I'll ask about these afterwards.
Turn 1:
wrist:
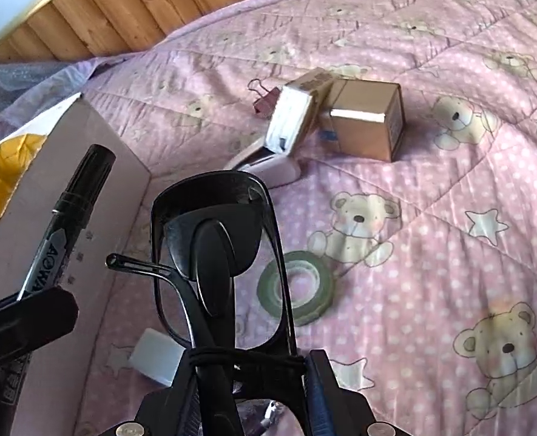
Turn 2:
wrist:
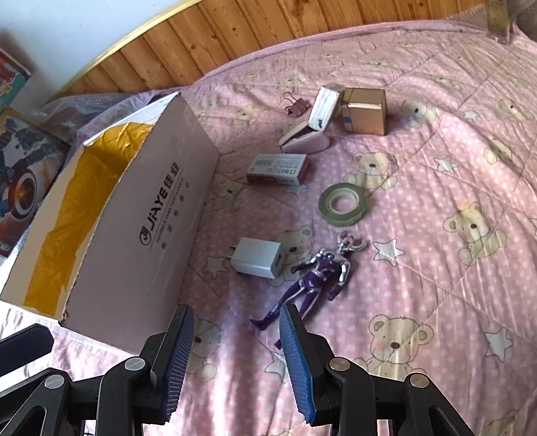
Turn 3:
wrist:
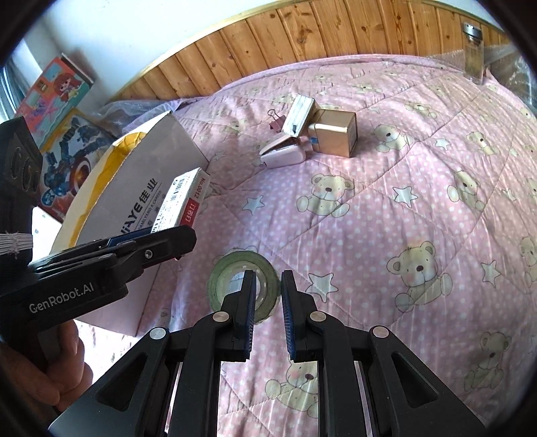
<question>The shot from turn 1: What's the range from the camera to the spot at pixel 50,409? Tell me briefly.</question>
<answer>Its depth is about 8.9 inches.</answer>
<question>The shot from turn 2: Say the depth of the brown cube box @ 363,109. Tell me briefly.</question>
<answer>About 11.5 inches from the camera.</answer>
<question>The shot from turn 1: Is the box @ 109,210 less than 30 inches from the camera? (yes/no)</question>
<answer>Yes</answer>
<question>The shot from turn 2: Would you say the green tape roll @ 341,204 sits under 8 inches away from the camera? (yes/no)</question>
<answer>No</answer>
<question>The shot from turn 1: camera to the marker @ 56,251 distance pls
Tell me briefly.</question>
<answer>5.0 inches from the camera.</answer>
